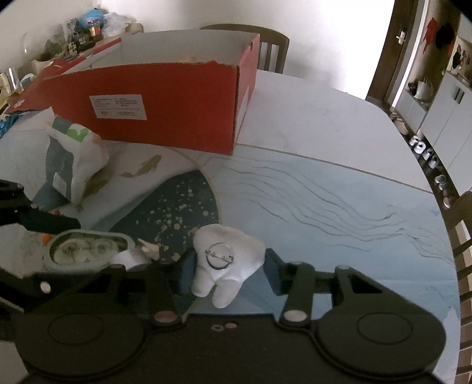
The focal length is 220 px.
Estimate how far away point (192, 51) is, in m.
0.33
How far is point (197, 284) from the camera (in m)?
0.13
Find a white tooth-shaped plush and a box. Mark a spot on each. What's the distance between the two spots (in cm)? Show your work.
White tooth-shaped plush: pixel (230, 255), depth ≈ 13.2 cm
Box: pixel (173, 88), depth ≈ 18.5 cm
Difference in the image plane ≈ 15.1 cm
Depth difference = 18.5 - 13.2 = 5.3 cm
Total distance = √(difference in the image plane² + depth difference²) = √(15.1² + 5.3²) = 16.0 cm
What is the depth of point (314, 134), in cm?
28.8
